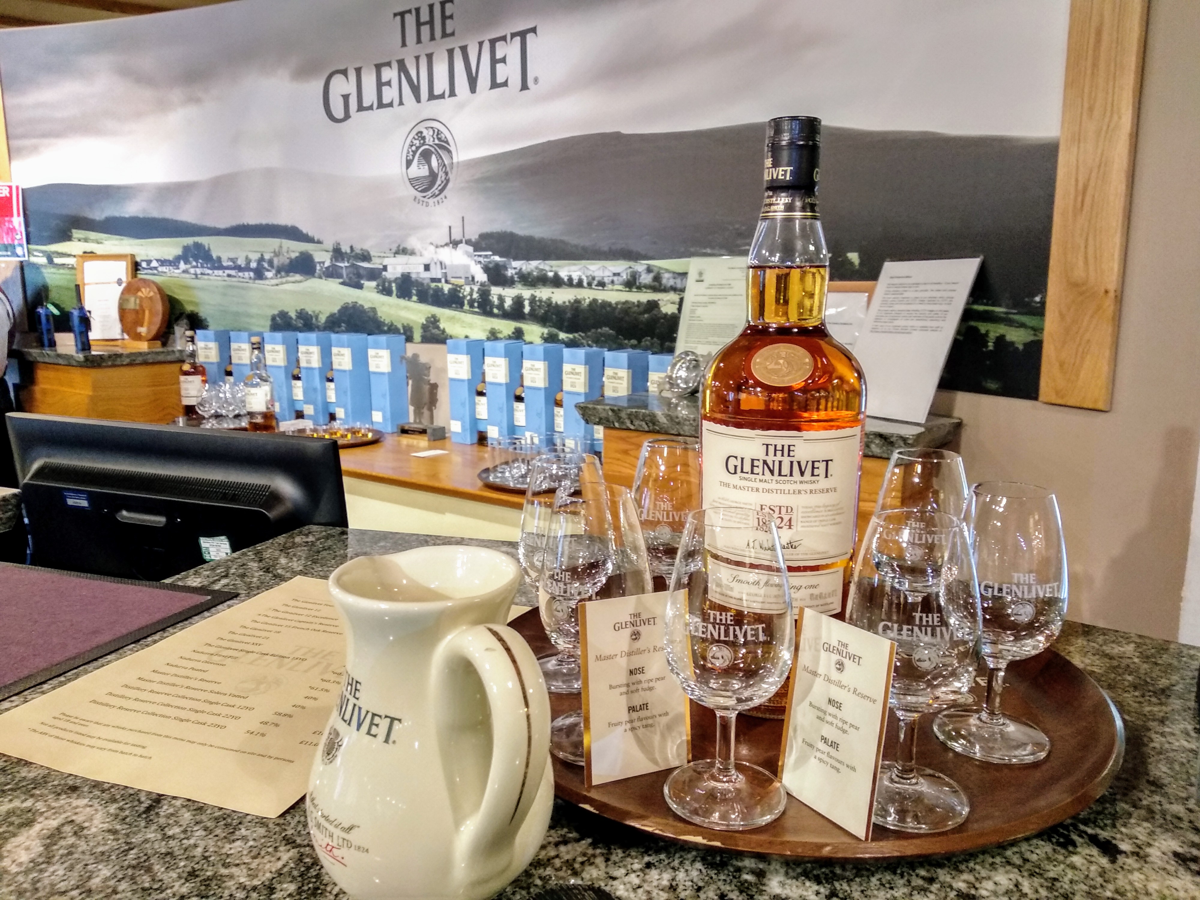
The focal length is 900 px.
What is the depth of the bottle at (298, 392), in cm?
316.4
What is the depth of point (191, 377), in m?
3.086
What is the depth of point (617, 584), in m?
0.445
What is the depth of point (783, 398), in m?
0.469
